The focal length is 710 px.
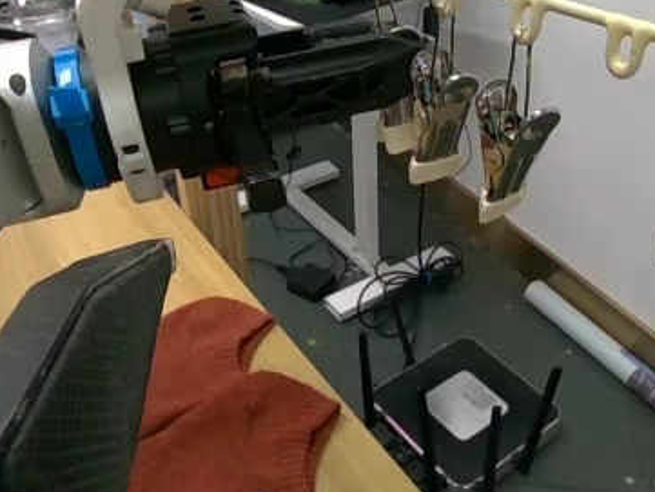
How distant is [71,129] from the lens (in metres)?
0.231

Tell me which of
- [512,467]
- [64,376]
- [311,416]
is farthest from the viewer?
[512,467]

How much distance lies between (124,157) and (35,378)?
17.7 centimetres

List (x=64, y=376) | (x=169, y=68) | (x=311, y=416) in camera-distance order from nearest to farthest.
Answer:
(x=64, y=376) → (x=169, y=68) → (x=311, y=416)

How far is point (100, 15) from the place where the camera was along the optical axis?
20.9 centimetres

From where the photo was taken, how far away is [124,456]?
8.5cm

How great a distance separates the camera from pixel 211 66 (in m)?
0.230

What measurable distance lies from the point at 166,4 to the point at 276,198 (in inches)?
3.26

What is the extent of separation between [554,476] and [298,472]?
0.770m

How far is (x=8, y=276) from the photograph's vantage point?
511 millimetres

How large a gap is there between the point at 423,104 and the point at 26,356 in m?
0.210

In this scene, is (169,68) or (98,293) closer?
(98,293)

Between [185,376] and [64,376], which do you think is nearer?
[64,376]

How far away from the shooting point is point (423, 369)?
1134mm

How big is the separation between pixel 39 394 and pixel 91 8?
170 millimetres

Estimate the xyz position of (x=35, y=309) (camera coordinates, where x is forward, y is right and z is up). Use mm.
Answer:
(78, -31, -7)

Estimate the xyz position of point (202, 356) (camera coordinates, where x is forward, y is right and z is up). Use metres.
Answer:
(0.442, -0.076, -0.066)

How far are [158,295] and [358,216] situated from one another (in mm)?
1260

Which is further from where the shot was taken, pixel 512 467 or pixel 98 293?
pixel 512 467

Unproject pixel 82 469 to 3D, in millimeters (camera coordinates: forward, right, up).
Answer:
(74, -25, -22)

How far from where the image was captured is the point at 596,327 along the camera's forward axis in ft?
3.926

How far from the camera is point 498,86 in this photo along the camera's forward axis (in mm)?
247

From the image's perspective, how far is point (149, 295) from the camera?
0.318ft
